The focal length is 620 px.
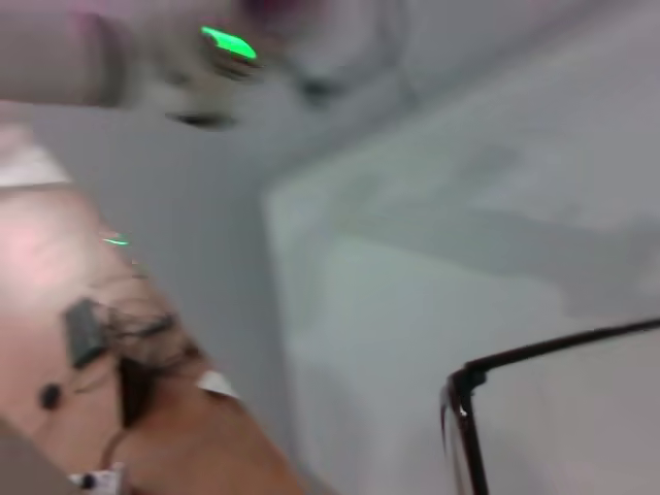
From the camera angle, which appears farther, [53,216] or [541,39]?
[53,216]

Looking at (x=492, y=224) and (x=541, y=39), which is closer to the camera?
(x=492, y=224)

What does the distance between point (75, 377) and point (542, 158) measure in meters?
1.524

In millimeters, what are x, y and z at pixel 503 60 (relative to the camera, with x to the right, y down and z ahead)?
(182, -207, 689)

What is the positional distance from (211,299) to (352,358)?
0.397 m

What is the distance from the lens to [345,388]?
37.2 centimetres

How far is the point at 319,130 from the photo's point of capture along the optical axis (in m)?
0.682

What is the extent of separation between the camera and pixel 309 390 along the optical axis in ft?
1.256

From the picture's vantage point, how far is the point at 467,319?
0.375 metres

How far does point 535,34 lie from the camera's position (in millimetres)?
694

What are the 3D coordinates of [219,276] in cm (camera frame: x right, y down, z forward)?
(-14.2, 3.3, 74.8)

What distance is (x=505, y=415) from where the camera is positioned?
0.319m

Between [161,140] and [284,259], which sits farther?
[161,140]

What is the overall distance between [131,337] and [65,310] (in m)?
0.287

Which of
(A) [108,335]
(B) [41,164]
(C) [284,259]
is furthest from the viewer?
(A) [108,335]

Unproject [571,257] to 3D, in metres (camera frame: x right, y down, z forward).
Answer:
(0.143, 0.005, 0.382)

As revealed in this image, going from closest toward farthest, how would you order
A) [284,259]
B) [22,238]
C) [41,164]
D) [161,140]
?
1. [284,259]
2. [161,140]
3. [41,164]
4. [22,238]

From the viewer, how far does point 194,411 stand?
1440mm

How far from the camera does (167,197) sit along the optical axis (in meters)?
0.683

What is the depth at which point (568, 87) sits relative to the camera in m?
0.555

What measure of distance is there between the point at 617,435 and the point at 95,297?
1.820 m

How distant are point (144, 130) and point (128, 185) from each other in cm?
6.5

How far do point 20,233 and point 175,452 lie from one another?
134.2 cm
